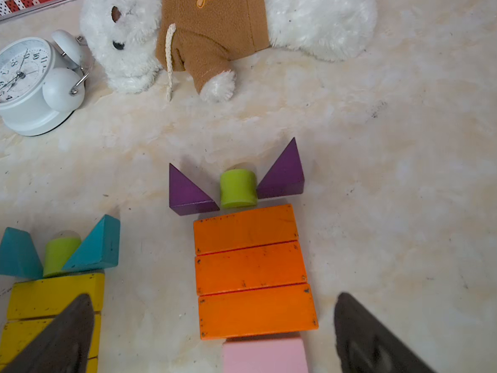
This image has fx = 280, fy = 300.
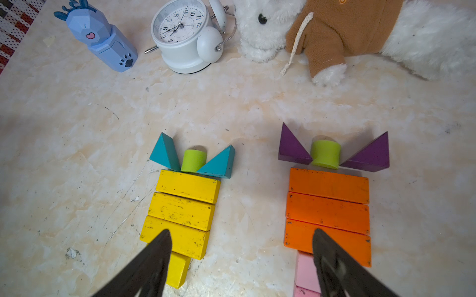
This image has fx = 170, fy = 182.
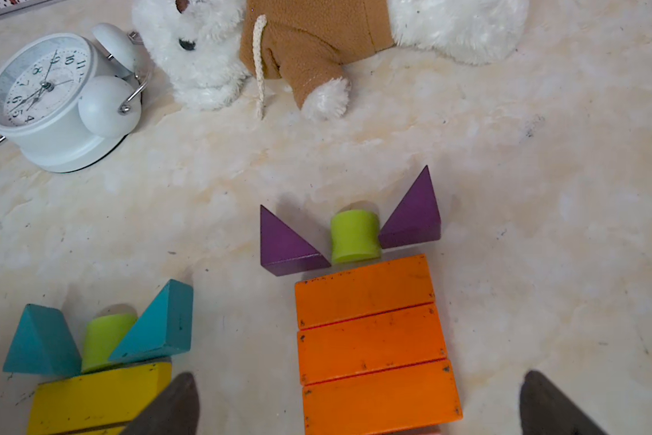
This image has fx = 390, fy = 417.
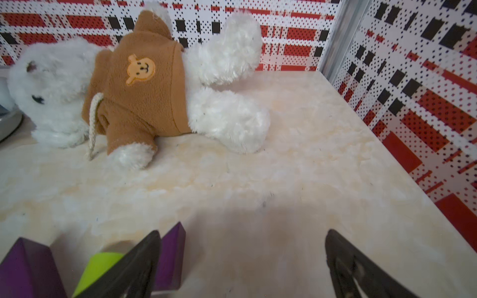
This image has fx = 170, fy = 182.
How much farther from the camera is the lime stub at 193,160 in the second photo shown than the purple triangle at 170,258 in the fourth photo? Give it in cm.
12 cm
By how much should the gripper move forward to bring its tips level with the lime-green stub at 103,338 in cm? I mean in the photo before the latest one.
13 cm
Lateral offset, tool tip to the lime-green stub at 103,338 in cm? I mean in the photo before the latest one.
Left 17 cm
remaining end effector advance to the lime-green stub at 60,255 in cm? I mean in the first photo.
14 cm
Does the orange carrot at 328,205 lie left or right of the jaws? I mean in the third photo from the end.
Right
